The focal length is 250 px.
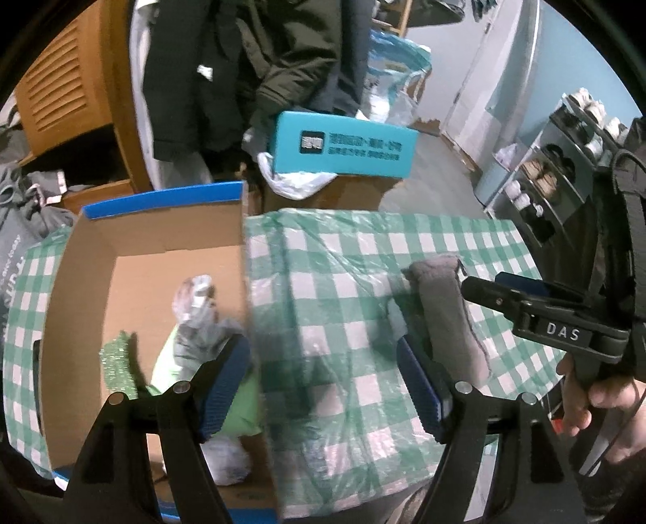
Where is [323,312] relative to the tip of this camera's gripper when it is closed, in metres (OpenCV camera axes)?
(0.003, 0.014, 0.163)

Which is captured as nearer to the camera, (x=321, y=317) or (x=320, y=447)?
(x=320, y=447)

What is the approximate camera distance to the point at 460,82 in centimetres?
116.1

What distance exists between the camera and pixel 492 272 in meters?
0.408

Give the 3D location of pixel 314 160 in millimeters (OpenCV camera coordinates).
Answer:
(-16, -238, 492)

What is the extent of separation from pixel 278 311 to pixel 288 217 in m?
0.140

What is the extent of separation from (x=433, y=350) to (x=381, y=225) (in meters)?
0.207

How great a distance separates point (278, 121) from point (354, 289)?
0.359 m

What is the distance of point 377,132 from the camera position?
0.484 m

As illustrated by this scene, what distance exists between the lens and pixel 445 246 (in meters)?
0.407

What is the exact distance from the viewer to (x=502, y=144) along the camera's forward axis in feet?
3.382

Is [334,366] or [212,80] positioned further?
[212,80]

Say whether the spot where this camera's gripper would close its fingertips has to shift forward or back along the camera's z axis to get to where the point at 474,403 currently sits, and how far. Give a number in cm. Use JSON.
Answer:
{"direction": "back", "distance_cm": 6.9}

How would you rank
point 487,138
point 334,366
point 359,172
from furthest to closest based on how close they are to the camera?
point 487,138, point 359,172, point 334,366

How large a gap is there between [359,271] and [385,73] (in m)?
0.454

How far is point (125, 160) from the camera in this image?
49.2 cm

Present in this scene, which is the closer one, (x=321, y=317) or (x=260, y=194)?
(x=321, y=317)

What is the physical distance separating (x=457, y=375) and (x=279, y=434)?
0.224m

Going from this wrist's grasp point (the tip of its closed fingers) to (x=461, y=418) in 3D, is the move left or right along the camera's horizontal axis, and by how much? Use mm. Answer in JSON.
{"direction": "right", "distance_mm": 43}

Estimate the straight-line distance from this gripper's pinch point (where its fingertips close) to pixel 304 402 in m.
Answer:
0.144

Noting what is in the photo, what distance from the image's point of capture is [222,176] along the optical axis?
75.5 centimetres

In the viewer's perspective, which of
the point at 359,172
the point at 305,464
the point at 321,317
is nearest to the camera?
the point at 305,464

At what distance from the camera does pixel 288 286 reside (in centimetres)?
29.6

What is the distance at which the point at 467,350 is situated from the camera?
28.0cm

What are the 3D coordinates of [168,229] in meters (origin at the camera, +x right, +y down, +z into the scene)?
(-0.191, -0.054, 0.264)

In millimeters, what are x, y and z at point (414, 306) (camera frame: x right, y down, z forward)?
(135, 50, 340)

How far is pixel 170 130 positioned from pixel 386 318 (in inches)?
21.47
